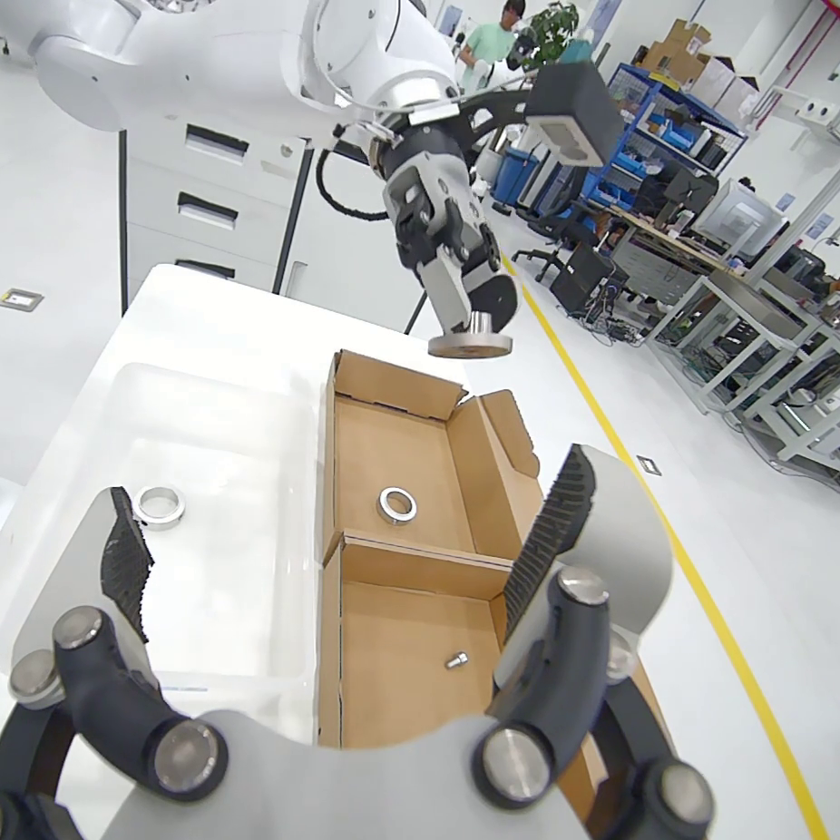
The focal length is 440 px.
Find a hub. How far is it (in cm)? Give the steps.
Location: (471, 343)
Opposite edges: (439, 336), (506, 336)
Apparent size = 506 − 439 = 67 px
Physical size ≈ 4.4 cm
Depth = focal length × physical size / apparent size = 440 × 4.4 / 67 = 28.9 cm
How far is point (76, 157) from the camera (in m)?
2.62
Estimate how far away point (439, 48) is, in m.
0.32
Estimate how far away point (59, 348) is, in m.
1.57
